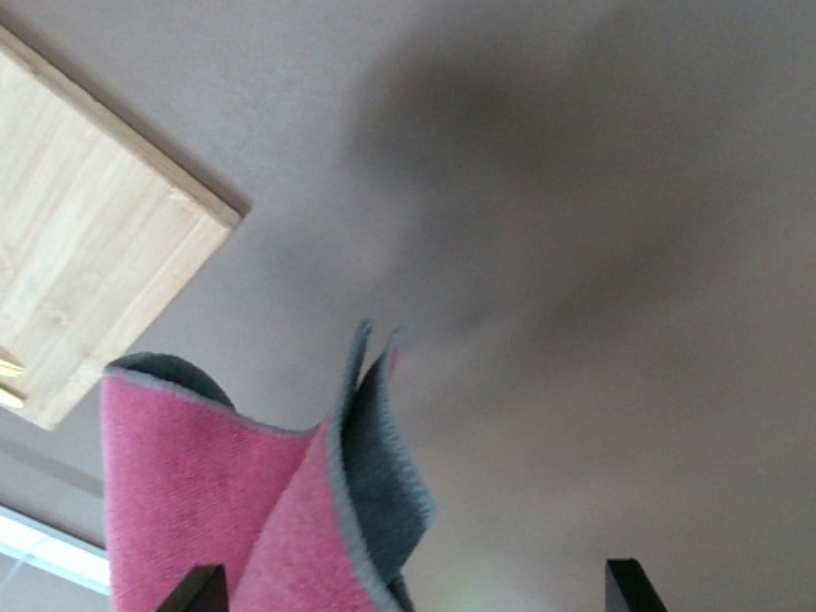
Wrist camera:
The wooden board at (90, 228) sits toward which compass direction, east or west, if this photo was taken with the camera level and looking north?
west

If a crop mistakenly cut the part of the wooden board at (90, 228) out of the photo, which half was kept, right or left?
right

